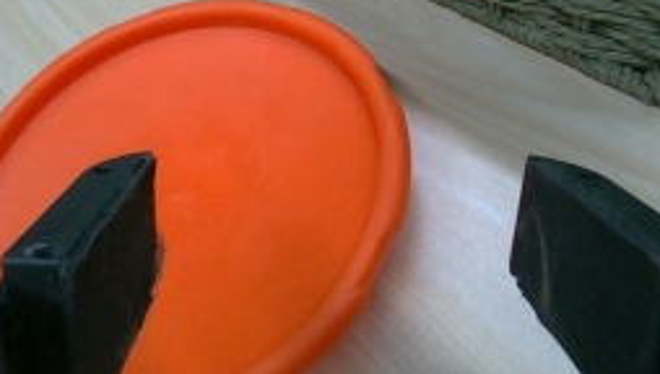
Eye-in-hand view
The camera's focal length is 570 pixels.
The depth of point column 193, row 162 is 19cm.
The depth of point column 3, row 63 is 25cm.
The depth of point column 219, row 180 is 18cm.
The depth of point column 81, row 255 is 7cm.
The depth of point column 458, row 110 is 19cm.
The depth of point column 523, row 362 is 14cm.
